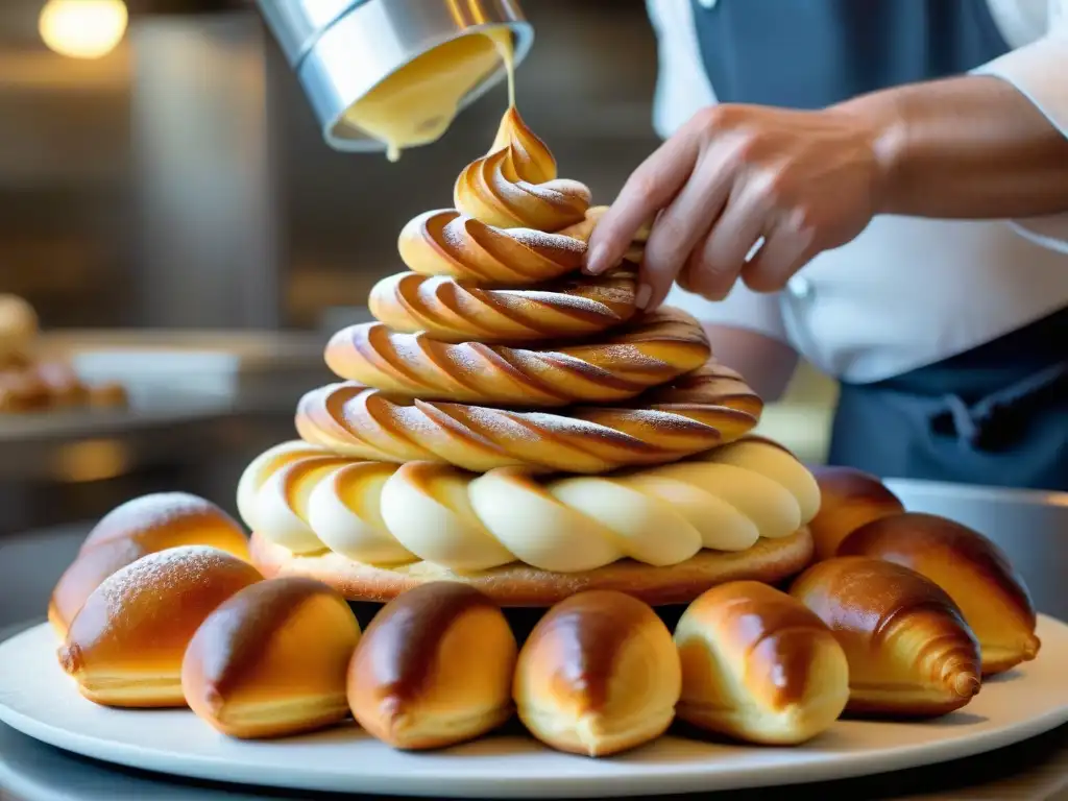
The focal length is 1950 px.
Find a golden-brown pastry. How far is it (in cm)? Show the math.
Position in the image: (547, 584)
Opposite edges: (269, 576), (807, 563)
Apparent size = √((807 - 269)² + (576 - 563)²) = 538 px
Actual size ≈ 25.3 cm
Depth = focal length · actual size / apparent size = 1950 · 25.3 / 538 = 91.7 cm
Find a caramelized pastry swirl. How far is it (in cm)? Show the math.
Position in the image: (526, 507)
Opposite edges: (243, 512), (816, 507)
Apparent size = √((816 - 243)² + (512 - 507)²) = 573 px
Actual size ≈ 26.7 cm
Depth = focal length · actual size / apparent size = 1950 · 26.7 / 573 = 90.9 cm
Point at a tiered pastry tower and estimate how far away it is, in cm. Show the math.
Position in the image: (525, 420)
Opposite edges: (307, 395), (810, 477)
Apparent size = √((810 - 307)² + (477 - 395)²) = 510 px
Actual size ≈ 24.7 cm
Depth = focal length · actual size / apparent size = 1950 · 24.7 / 510 = 94.4 cm
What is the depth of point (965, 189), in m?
1.103
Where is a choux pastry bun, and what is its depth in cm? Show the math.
Position in the image: (148, 625)
Opposite edges: (80, 688), (225, 552)
Apparent size = √((225 - 80)² + (688 - 552)²) = 199 px
Actual size ≈ 8.9 cm
Depth = focal length · actual size / apparent size = 1950 · 8.9 / 199 = 87.2 cm
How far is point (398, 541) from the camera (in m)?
0.910
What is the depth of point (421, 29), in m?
1.026
